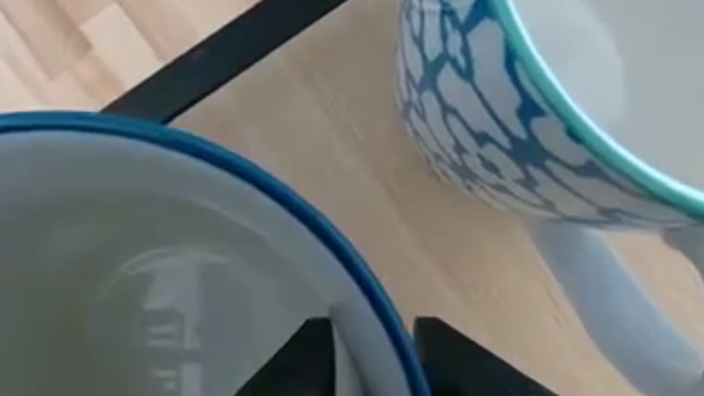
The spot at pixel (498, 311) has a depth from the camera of 0.184 m.
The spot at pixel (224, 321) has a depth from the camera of 0.140 m.
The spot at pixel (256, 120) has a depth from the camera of 0.181 m.
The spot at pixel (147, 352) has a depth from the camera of 0.139 m.
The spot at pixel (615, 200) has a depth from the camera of 0.088 m.
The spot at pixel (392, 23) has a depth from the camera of 0.188 m.
